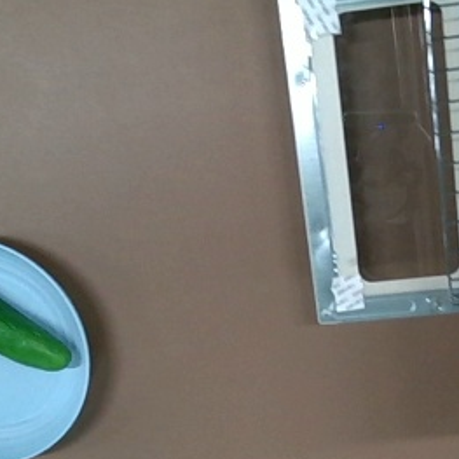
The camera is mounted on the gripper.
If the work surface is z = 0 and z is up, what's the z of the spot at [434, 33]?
0.0 centimeters

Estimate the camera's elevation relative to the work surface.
59.9 centimeters

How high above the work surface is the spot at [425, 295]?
3.4 centimeters

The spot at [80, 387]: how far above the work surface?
1.6 centimeters

